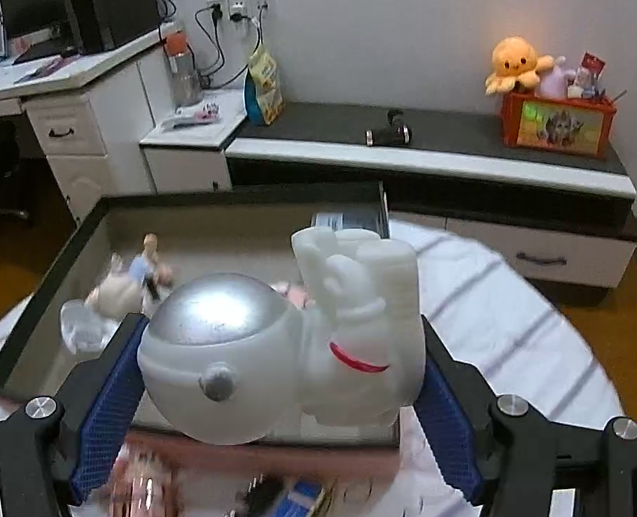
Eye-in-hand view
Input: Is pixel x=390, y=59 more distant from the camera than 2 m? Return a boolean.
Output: False
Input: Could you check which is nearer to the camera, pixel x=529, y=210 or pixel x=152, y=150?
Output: Pixel x=529, y=210
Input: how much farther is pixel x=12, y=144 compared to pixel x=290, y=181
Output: 0.36 m
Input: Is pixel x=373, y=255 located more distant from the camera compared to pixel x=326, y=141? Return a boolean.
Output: False
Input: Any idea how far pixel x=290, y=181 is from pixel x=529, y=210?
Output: 0.68 m
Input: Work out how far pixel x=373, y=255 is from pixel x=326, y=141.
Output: 1.15 m
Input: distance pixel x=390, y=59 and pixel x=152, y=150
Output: 0.81 m
